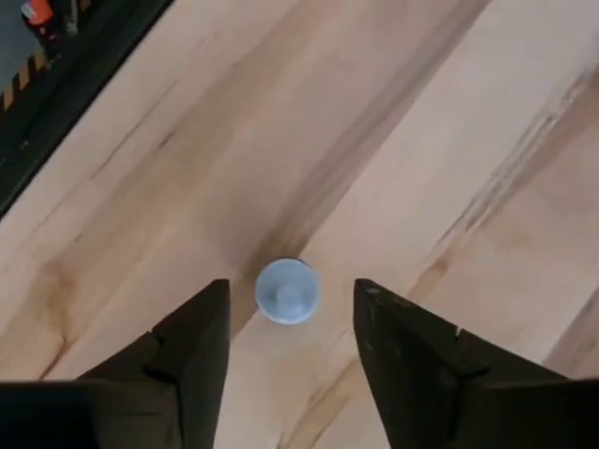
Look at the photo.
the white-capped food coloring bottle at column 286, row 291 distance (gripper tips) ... 4 millimetres
